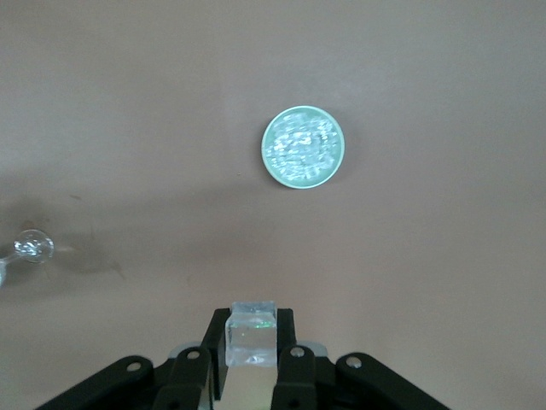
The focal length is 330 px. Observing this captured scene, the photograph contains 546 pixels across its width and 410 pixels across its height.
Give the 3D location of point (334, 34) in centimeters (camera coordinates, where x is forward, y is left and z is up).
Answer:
(55.5, -10.1, 29.0)

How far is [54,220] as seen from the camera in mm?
621

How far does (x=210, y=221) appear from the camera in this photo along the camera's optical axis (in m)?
0.624

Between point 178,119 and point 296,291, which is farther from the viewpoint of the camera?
point 296,291

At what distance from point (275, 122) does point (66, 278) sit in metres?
0.510

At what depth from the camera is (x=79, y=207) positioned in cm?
61.6

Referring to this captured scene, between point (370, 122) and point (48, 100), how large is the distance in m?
0.570

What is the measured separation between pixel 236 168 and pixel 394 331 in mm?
463

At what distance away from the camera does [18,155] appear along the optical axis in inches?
23.39

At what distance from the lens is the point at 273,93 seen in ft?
1.888

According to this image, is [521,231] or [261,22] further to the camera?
[521,231]

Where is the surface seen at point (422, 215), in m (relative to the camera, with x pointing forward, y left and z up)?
(0.625, -0.281, -0.018)

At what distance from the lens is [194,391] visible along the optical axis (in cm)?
9.1

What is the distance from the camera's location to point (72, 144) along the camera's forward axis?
591 mm

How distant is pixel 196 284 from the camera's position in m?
0.652

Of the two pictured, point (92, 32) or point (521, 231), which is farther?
point (521, 231)

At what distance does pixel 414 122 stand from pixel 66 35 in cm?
61.7

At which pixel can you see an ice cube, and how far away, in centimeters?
(252, 331), 13.8 centimeters
